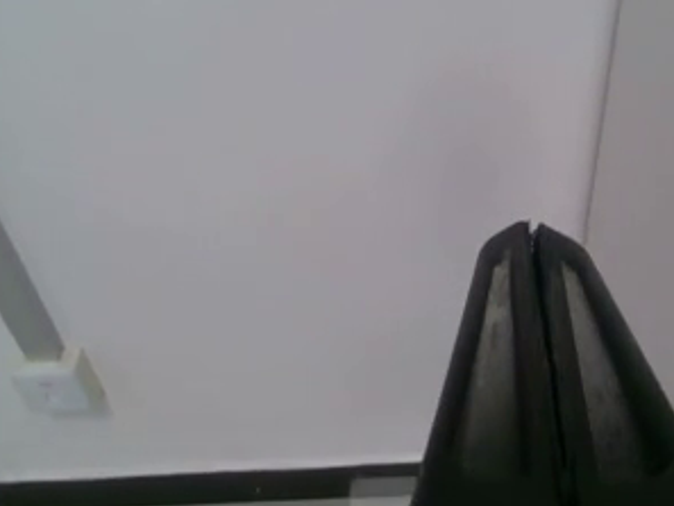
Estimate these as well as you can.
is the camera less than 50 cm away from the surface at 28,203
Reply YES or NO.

NO

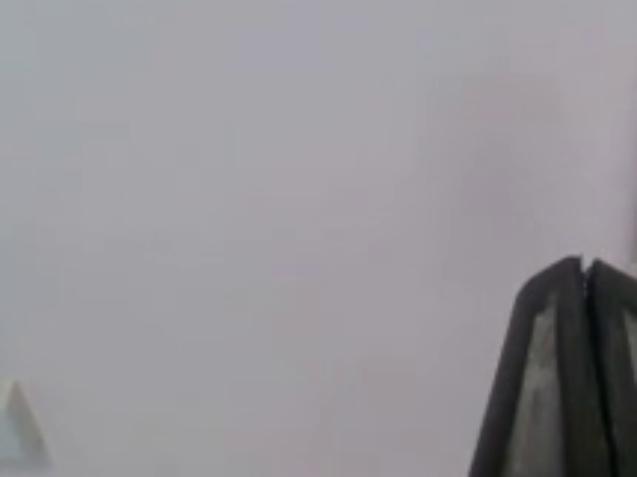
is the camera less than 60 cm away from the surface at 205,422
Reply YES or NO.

NO

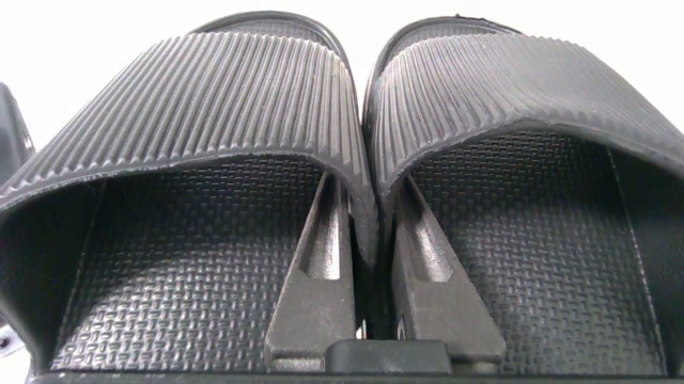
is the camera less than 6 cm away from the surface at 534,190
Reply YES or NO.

NO

